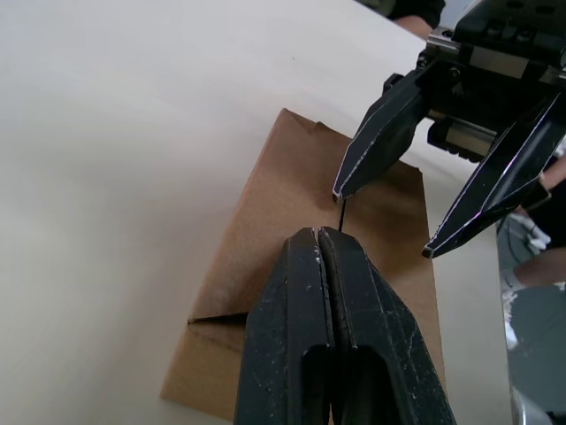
Query: camera to point column 247, row 308 distance pls
I need it in metres.
Result: 0.086 m
Query: depth of point column 370, row 189
I need it in metres.
Result: 0.131 m
Query: Does point column 251, row 263 or point column 287, row 181 sit farther from the camera?
Result: point column 287, row 181
Query: Find the depth of point column 539, row 34. I need it in metres.
Result: 0.118 m
